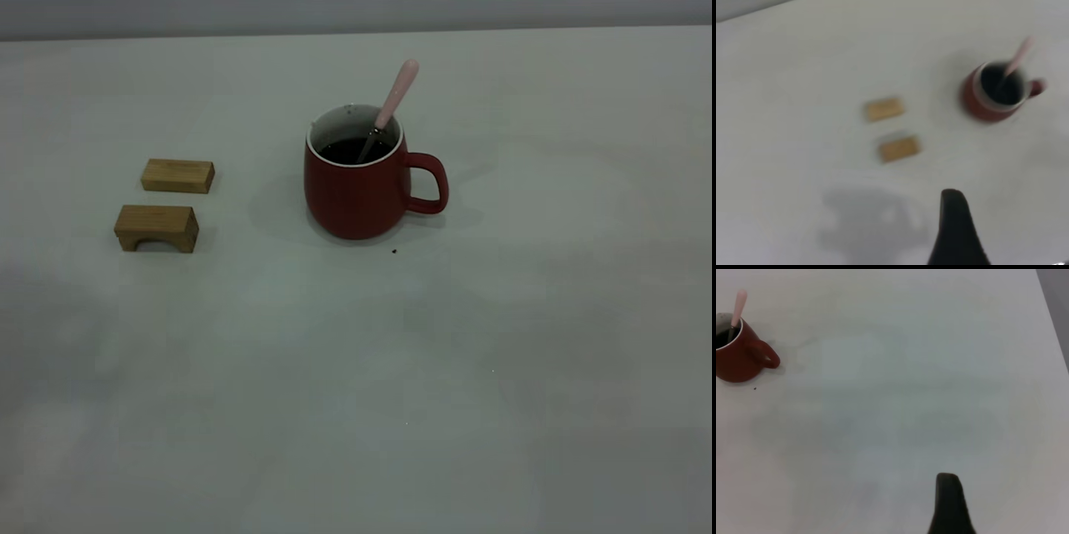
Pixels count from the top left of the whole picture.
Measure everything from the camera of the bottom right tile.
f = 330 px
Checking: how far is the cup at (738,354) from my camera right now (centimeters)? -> 51.8 centimeters
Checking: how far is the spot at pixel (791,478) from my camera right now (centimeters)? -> 48.9 centimeters
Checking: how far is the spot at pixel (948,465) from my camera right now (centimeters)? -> 49.4 centimeters
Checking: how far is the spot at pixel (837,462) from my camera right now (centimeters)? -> 50.0 centimeters
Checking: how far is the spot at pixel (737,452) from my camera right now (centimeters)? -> 51.2 centimeters
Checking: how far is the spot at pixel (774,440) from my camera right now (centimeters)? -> 52.0 centimeters
